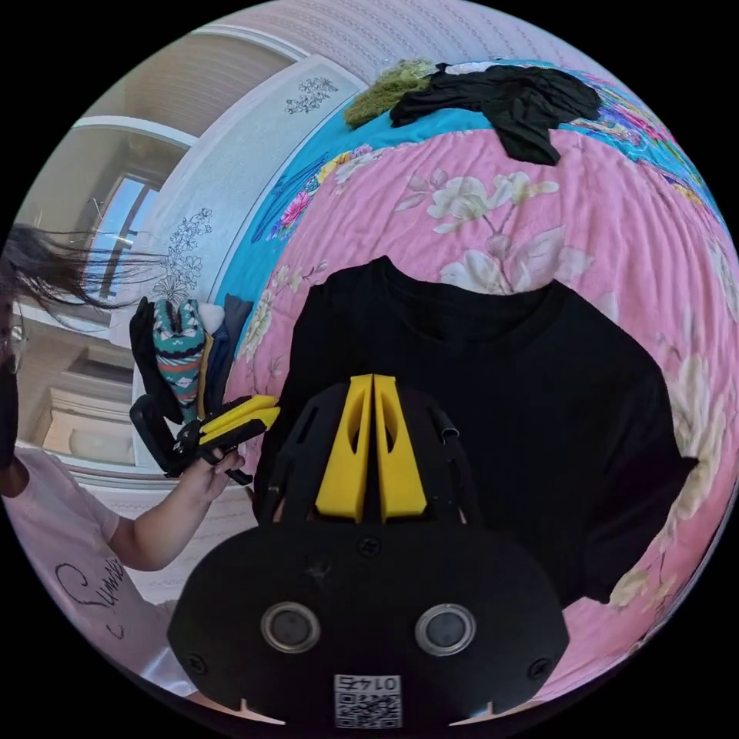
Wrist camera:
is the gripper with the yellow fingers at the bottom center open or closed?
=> it looks closed, with its two fingertips together.
Quick one: the surface at (175, 340) or the black short-sleeve shirt located at (499, 399), which is farther out from the camera?
=> The surface at (175, 340).
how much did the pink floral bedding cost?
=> can't tell from a photo
I'm wondering how far the surface at (269, 316) is from the surface at (328, 372). Report lengths in centimetres.
=> 28.6 centimetres.
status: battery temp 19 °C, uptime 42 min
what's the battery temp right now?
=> the battery temp is 19 °c.
For the log: distance between the black short-sleeve shirt located at (499, 399) and the surface at (485, 504)? Report lengths in centimetres.
=> 9.3 centimetres.
In this picture, how far from the camera is the surface at (485, 504)? Report lengths in centimetres.
=> 15.5 centimetres.
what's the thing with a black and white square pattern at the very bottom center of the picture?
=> it's a qr code label.
